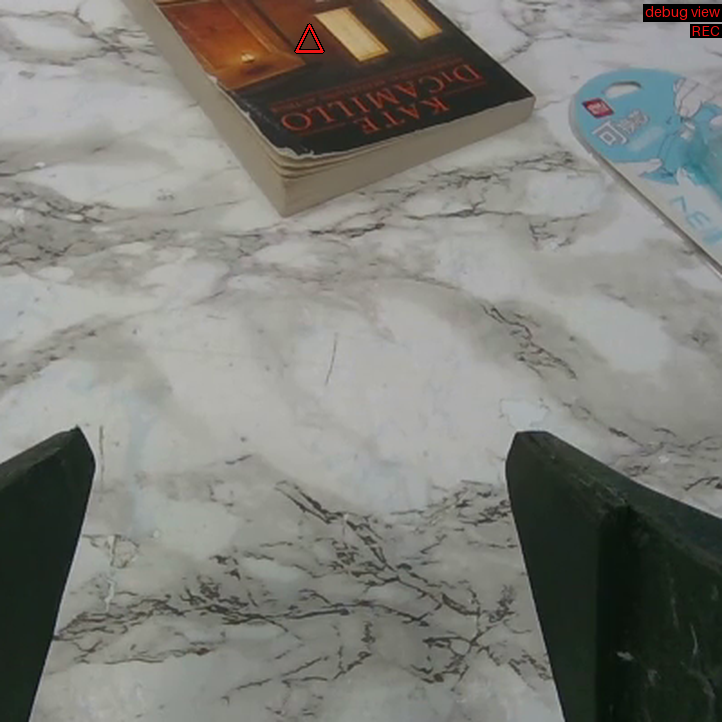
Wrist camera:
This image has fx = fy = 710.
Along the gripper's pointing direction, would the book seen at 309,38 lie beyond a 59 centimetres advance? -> no
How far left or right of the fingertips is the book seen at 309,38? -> To line the gripper up with the book seen at 309,38, it needs to move 0.1 centimetres right.
